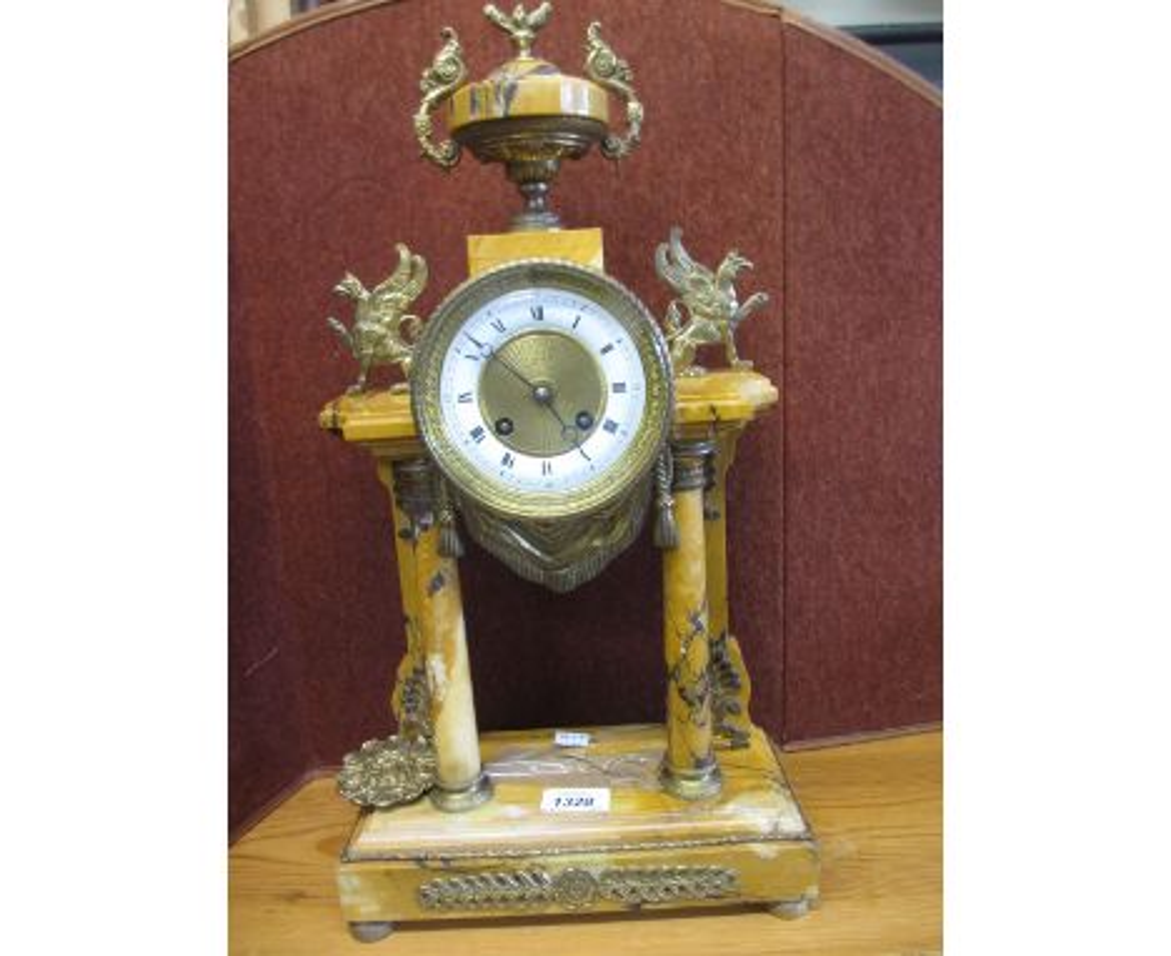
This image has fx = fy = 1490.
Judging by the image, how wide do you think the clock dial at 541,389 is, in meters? Best guess: 0.126 m.
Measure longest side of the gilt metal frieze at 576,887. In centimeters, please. I'd say 15.9 cm.
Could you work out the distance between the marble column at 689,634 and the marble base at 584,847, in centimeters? About 11.9 cm, straight-line.
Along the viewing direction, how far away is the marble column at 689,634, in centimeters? Roughly 75.9 cm from the viewpoint.
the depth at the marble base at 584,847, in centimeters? The camera is 74.2 cm from the marble base at 584,847.
